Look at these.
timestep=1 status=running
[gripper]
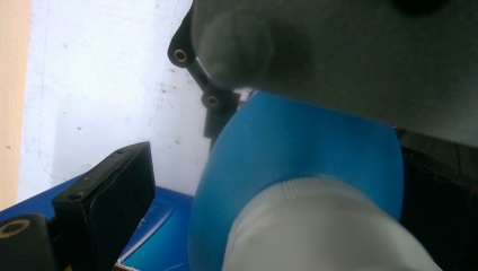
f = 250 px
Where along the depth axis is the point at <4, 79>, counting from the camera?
386 mm.
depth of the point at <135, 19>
335 mm.
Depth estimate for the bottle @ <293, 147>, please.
75 mm.
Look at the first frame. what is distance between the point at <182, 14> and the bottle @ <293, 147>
317 mm.
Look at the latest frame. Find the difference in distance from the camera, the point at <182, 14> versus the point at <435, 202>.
247 mm.
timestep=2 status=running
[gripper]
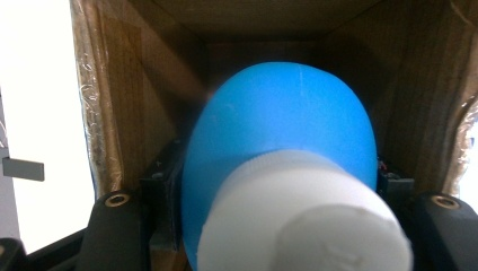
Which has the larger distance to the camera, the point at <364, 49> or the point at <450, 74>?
The point at <364, 49>.
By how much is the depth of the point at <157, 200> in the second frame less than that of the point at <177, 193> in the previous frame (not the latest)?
306 mm.
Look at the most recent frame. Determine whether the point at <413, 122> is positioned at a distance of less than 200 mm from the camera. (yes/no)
Yes.
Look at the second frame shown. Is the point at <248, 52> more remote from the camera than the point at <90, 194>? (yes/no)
No.
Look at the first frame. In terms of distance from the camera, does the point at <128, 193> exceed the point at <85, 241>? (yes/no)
Yes.
